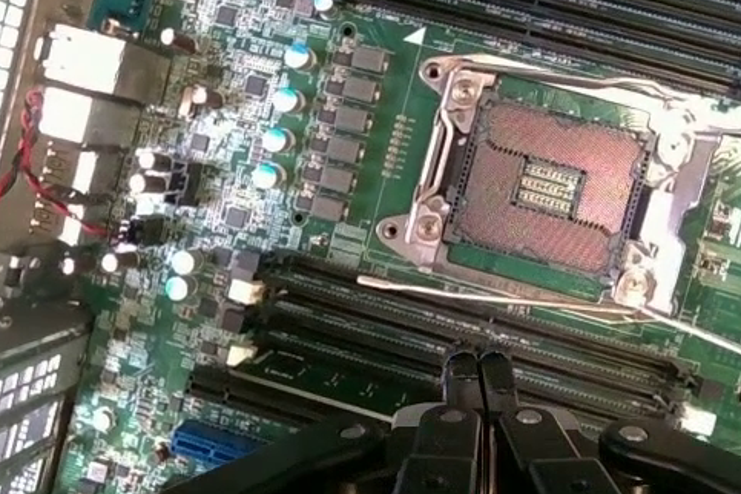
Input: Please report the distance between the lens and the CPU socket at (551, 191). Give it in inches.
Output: That's 7.9 in.
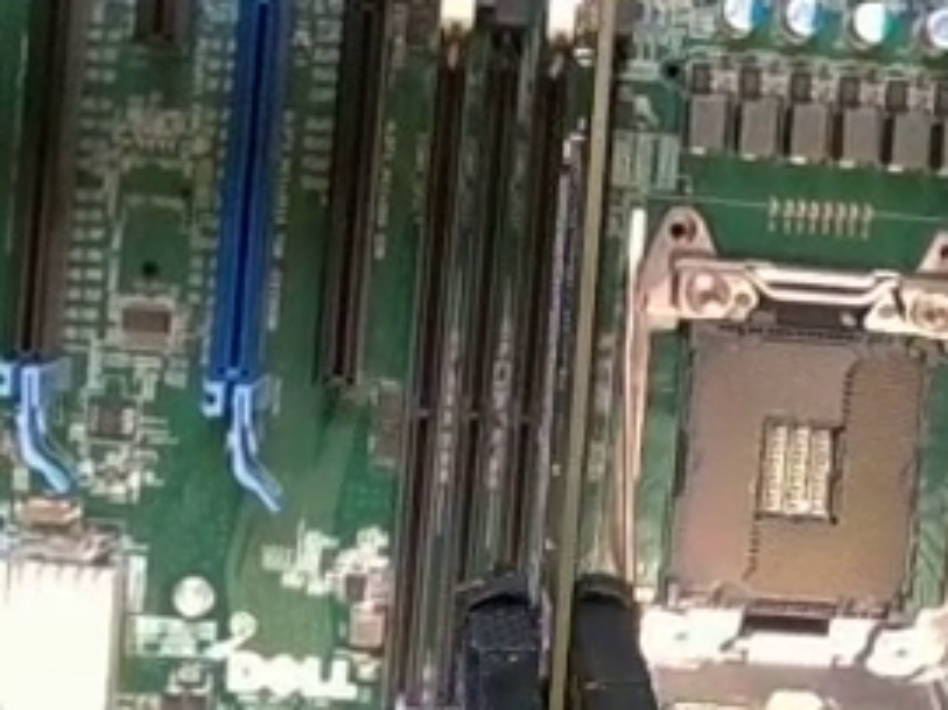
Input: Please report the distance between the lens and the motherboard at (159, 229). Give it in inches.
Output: That's 11.0 in.
